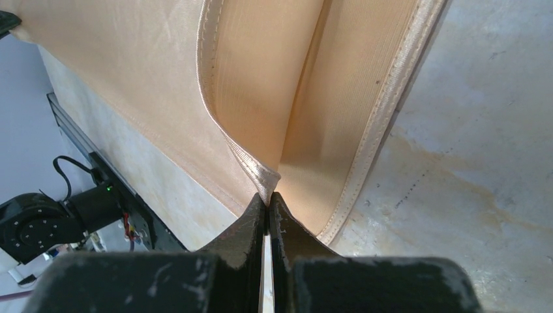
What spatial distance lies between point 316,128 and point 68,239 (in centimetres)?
40.8

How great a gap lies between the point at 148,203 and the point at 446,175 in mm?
375

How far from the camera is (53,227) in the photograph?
0.364 metres

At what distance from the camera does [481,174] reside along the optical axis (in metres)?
0.097

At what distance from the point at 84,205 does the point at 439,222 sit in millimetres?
451

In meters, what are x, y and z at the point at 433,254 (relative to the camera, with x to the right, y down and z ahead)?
(0.068, 0.042, 0.121)

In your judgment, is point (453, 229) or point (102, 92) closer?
point (453, 229)

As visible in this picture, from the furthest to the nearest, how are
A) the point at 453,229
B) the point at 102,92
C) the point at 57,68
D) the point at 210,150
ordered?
the point at 57,68 > the point at 102,92 > the point at 210,150 > the point at 453,229

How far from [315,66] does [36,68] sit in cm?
64.9

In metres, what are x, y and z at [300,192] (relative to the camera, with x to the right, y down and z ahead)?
(0.014, 0.019, 0.164)

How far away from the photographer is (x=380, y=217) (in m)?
0.133

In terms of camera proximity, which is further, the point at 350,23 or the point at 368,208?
the point at 368,208

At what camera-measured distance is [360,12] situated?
0.103 metres

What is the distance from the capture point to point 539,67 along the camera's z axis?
77mm

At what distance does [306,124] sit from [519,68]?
0.082 metres

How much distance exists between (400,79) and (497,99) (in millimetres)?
30

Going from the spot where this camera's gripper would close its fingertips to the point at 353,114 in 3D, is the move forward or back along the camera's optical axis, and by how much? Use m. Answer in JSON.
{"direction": "back", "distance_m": 0.028}

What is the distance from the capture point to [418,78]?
99mm

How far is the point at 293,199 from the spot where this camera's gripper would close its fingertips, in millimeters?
26

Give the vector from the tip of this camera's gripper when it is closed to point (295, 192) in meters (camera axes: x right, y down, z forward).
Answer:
(0.015, -0.001, 0.018)

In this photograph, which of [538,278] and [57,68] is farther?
[57,68]

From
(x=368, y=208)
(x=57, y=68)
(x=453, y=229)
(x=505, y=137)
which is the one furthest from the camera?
(x=57, y=68)

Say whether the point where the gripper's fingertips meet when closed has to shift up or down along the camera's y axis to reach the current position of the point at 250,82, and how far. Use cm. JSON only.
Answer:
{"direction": "up", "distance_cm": 5.8}

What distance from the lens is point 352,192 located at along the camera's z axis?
139 millimetres

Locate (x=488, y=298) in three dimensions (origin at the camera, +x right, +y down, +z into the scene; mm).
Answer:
(85, 56, 112)

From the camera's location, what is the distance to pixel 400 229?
0.128 meters

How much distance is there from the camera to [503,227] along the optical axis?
3.87 inches
